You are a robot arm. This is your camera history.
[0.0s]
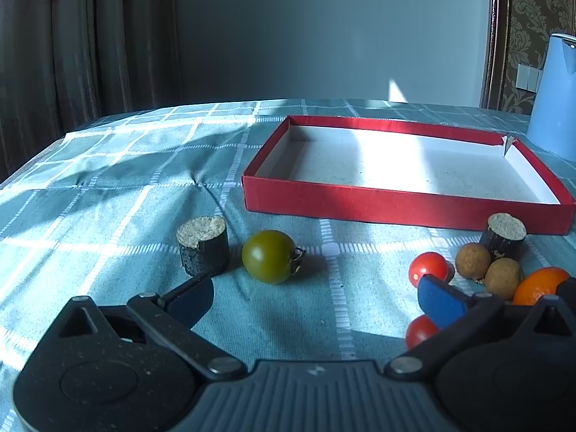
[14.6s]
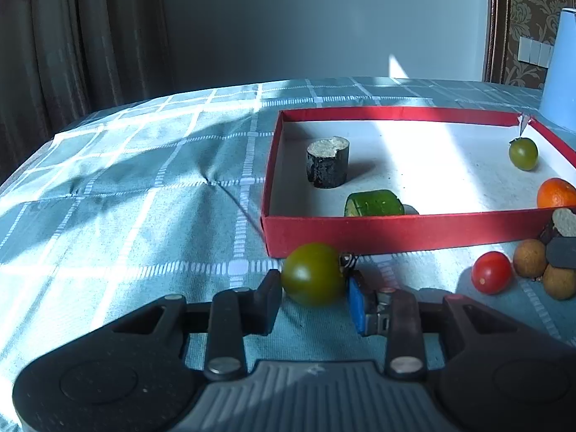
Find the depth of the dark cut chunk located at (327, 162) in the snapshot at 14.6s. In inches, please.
approximately 9 inches
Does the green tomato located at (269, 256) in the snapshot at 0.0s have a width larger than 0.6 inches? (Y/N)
Y
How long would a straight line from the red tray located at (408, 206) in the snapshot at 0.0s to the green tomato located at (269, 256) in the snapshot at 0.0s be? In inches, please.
approximately 5 inches
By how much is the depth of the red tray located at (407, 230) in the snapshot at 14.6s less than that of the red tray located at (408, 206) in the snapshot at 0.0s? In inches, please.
2 inches
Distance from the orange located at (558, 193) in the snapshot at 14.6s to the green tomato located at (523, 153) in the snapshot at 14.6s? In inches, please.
approximately 3 inches
